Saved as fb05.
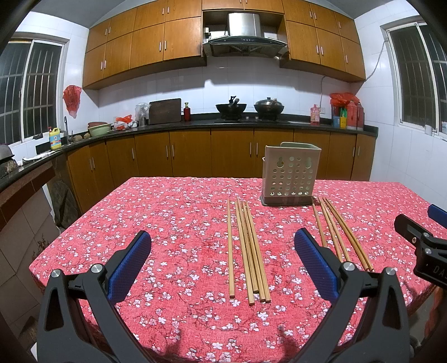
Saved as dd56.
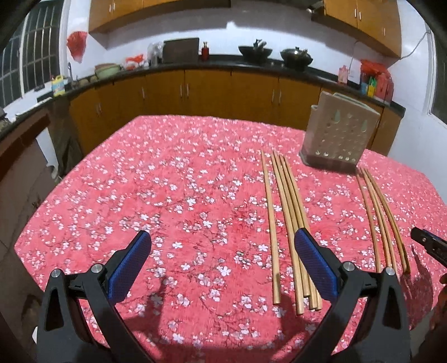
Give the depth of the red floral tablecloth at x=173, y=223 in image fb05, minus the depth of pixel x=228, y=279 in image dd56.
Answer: 0.19m.
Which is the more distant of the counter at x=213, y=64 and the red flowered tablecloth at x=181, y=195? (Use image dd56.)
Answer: The counter.
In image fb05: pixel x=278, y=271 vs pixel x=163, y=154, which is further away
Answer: Pixel x=163, y=154.
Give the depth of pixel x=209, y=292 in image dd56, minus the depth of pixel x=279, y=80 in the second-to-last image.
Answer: -1.63m.
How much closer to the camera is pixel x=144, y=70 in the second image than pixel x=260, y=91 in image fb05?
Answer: 0.66m.
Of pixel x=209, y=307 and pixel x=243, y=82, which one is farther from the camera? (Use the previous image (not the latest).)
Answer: Pixel x=243, y=82.
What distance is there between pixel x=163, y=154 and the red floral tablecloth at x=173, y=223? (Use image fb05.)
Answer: 1.33m.
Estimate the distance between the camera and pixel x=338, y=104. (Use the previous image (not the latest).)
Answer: 1.66m.
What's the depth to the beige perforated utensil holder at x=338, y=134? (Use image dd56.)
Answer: 0.25m.
